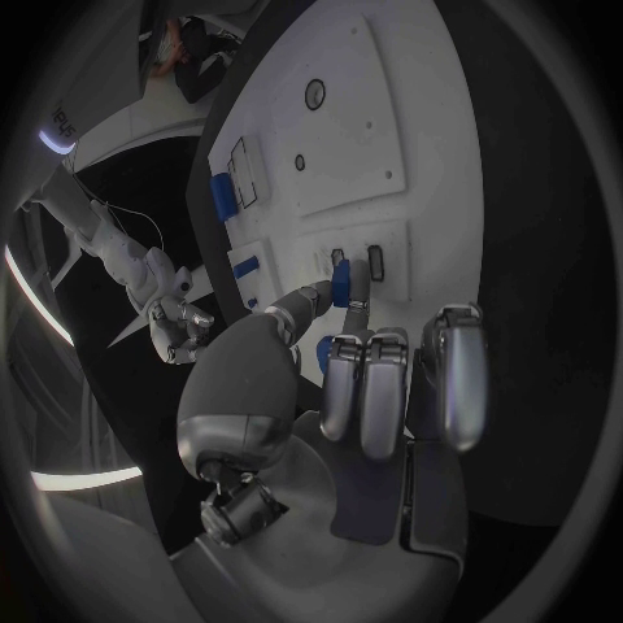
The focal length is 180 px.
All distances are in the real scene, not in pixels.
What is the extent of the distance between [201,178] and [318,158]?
374mm

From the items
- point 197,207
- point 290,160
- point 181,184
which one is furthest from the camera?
point 181,184

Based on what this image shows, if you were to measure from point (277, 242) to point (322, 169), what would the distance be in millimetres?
110

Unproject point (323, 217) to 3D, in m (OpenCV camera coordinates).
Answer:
(0.009, -0.072, 0.158)

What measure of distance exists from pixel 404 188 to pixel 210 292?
4.195 ft

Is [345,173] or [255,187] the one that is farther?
[255,187]

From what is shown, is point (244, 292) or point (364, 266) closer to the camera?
point (364, 266)

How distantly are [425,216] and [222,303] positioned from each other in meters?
0.609

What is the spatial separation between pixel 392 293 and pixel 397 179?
0.069 m

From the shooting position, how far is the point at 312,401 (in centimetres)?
35.9

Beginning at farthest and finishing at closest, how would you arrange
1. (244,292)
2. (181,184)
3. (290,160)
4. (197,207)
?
1. (181,184)
2. (197,207)
3. (244,292)
4. (290,160)

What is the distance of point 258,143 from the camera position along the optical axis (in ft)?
0.560

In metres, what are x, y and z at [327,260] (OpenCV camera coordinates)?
(0.013, -0.040, 0.166)

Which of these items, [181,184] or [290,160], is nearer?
[290,160]

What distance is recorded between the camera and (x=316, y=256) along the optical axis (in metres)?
0.174

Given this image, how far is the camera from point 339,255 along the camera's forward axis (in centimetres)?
15.4

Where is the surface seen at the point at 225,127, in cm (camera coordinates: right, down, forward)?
(-14.0, -23.2, 19.8)

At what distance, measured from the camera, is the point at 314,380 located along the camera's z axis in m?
0.303

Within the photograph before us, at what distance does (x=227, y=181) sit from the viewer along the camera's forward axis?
22.8 cm

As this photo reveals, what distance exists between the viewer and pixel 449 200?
84 mm

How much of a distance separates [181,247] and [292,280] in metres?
1.168

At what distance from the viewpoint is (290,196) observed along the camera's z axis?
0.175 m

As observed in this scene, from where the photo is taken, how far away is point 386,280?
5.22 inches
